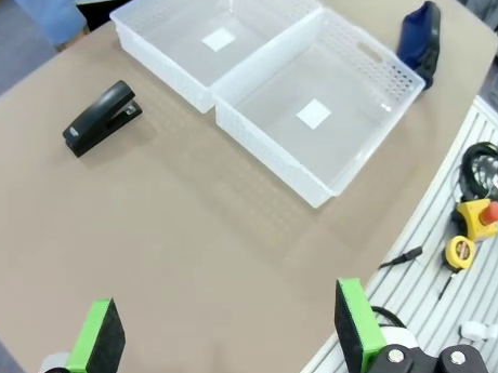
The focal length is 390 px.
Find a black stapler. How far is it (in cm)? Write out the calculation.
Location: (115, 108)
Edge pixels: (66, 144), (133, 94)
Apparent size = √((133 - 66)² + (144 - 94)²) = 84 px
Physical size ≈ 11.4 cm
Distance from the camera = focal length · physical size / apparent size = 390 · 11.4 / 84 = 52.9 cm
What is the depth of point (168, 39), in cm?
63.7
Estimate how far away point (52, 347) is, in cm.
43.4
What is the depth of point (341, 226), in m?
0.521
